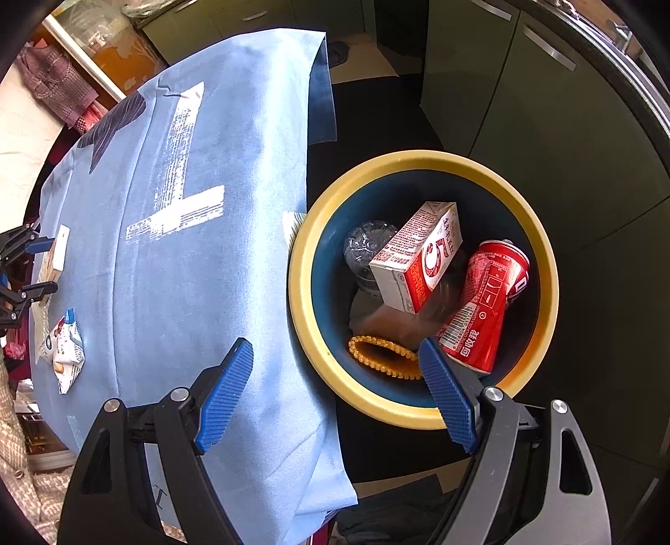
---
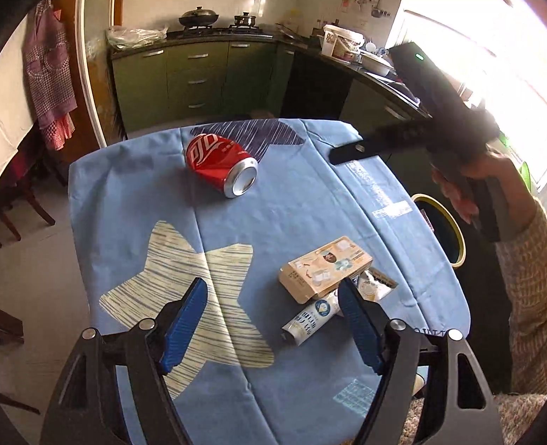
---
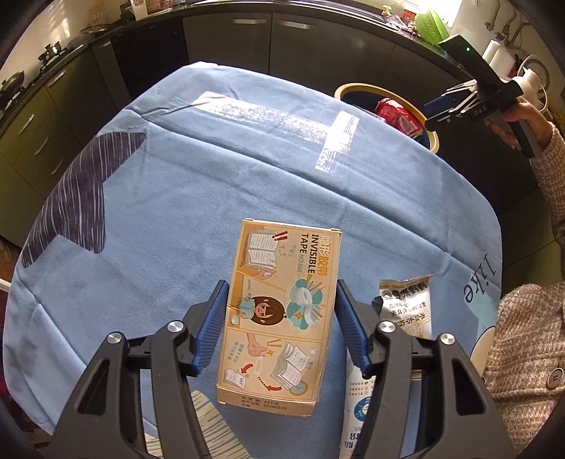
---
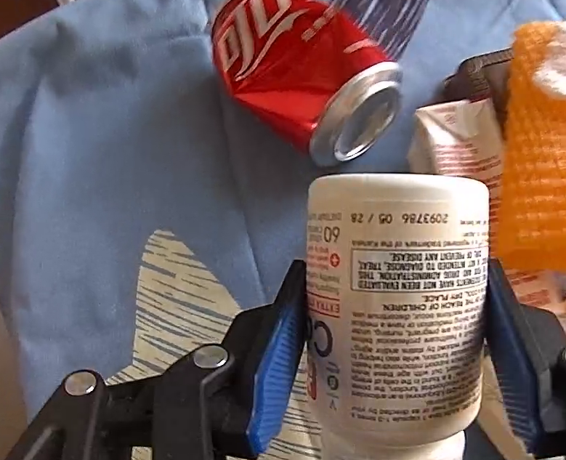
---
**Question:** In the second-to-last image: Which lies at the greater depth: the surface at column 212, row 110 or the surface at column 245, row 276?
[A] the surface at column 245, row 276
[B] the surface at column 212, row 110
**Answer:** B

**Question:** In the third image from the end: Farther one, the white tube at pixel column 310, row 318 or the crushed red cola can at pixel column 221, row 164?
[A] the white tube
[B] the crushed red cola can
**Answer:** B

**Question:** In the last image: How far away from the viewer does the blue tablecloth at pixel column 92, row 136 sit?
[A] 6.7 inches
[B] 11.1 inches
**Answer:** B

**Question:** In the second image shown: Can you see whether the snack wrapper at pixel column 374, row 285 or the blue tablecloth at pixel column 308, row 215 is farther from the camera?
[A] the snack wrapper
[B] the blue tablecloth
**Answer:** B

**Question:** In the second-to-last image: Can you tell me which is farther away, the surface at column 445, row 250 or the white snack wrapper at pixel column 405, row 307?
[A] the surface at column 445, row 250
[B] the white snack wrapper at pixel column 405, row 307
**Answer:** A

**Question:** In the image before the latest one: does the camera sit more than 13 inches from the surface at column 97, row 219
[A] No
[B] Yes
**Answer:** A

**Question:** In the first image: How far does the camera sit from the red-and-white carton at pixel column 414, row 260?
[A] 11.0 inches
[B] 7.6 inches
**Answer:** B

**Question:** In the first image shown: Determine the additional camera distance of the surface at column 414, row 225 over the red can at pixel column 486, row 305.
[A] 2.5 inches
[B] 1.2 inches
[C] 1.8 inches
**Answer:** A

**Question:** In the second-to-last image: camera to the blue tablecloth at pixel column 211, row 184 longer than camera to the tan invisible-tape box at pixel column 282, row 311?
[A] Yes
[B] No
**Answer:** A

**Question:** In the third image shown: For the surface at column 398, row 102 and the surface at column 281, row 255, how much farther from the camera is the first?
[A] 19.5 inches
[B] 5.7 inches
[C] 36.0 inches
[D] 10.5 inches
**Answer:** D

